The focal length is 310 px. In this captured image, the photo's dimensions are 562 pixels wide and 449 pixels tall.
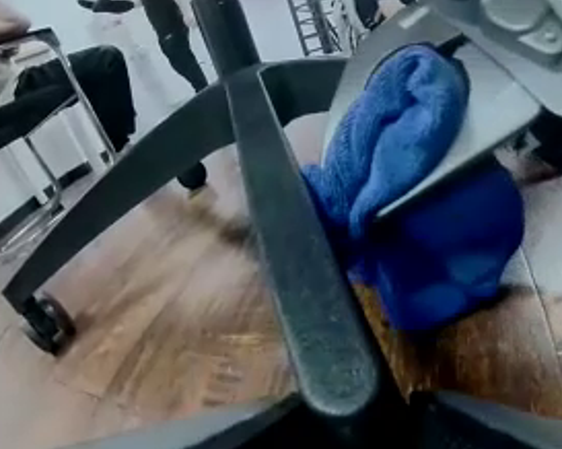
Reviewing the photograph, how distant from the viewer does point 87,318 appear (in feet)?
1.202

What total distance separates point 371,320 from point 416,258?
0.073 m

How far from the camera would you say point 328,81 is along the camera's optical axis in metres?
0.291

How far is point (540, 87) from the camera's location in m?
0.090

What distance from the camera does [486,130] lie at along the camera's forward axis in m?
0.107

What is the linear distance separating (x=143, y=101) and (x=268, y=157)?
3.317 metres

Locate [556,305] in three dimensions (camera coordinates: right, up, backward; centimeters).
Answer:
(16.5, -4.9, -13.6)

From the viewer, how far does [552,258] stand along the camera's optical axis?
164 mm

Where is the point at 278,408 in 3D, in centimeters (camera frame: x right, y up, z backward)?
(-0.2, -4.9, -7.6)

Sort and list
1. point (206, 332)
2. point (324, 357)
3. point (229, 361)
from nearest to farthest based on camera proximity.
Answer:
point (324, 357), point (229, 361), point (206, 332)

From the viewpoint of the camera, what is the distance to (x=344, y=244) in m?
0.141

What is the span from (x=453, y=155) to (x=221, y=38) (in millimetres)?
276

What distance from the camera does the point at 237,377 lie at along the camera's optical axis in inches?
8.00

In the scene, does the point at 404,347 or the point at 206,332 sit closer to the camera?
the point at 404,347

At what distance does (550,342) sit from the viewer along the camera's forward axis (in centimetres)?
12.1

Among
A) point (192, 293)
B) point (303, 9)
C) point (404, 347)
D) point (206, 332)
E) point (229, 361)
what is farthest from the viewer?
point (303, 9)

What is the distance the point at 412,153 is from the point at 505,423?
0.098m

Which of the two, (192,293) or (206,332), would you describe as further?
(192,293)

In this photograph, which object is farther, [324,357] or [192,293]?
[192,293]

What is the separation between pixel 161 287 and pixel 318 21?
150.30 inches

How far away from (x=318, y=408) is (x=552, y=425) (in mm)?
58

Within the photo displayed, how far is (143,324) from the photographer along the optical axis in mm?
305

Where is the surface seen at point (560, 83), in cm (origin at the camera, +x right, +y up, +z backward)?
(10.4, 5.9, -8.4)
